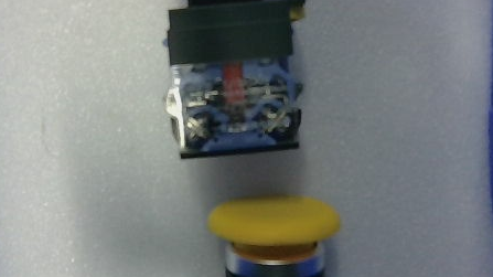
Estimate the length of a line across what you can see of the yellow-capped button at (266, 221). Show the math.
Real size ≈ 3.9 cm
Edge pixels: (207, 221), (339, 221)
Size in pixels = 339 - 207 = 132 px
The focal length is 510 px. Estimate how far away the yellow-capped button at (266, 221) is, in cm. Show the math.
Depth = focal length · real size / size in pixels = 510 · 3.9 / 132 = 15.1 cm
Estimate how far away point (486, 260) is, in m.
0.171
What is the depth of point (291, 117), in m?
0.137
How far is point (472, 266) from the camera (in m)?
0.171
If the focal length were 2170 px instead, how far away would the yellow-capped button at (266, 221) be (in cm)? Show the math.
Depth = focal length · real size / size in pixels = 2170 · 3.9 / 132 = 64.1 cm
